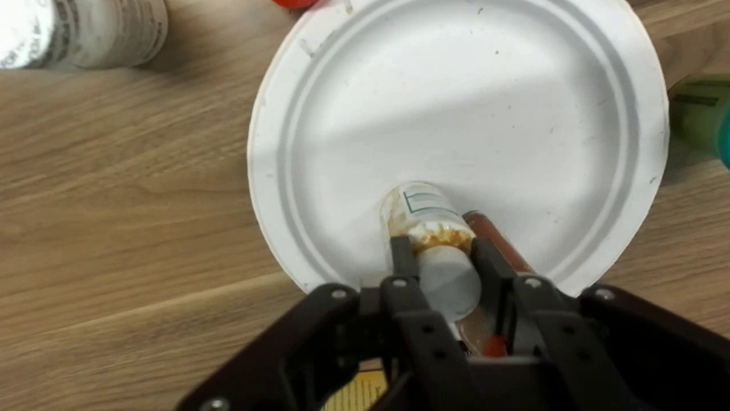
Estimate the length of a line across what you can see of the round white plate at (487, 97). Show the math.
Physical size ≈ 21.5 cm
Edge pixels: (248, 147), (667, 147)
Size in the image = 667 - 248 = 419 px
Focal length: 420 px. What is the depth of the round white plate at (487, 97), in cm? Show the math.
Distance = focal length * physical size / size in the image = 420 * 21.5 / 419 = 21.6 cm
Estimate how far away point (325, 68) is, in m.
0.205
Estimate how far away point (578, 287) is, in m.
0.249
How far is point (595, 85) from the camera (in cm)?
21.2
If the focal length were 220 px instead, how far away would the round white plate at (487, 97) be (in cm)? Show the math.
Distance = focal length * physical size / size in the image = 220 * 21.5 / 419 = 11.3 cm
